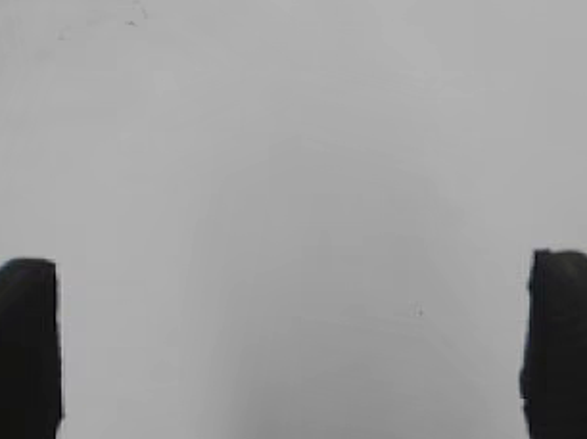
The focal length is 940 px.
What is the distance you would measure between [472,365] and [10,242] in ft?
0.699

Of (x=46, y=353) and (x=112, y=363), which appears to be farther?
(x=112, y=363)

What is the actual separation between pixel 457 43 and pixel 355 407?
0.679 ft

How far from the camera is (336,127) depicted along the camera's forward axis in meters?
0.465

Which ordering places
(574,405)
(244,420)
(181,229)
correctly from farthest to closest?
(181,229) > (244,420) > (574,405)

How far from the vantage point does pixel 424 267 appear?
1.386 feet

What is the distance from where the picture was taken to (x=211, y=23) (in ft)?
1.658

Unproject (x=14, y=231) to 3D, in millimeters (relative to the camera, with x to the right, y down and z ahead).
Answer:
(-129, 5, 439)

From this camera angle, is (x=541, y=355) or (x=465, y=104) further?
(x=465, y=104)

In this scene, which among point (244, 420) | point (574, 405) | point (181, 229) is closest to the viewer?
point (574, 405)

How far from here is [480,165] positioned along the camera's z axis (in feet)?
1.476

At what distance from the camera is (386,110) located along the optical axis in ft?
1.541

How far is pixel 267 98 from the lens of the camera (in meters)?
0.476

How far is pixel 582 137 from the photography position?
1.500 feet

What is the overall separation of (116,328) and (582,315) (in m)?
0.330

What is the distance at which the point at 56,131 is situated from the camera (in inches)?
18.44

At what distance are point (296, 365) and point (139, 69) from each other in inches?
7.23

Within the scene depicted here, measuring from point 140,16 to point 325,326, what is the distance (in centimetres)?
21.0

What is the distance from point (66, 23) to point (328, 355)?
0.239 meters

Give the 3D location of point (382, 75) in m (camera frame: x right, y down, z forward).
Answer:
(0.046, -0.074, 0.482)

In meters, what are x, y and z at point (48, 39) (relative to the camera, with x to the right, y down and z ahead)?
(-0.132, -0.097, 0.502)

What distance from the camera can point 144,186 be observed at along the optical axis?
0.450 m
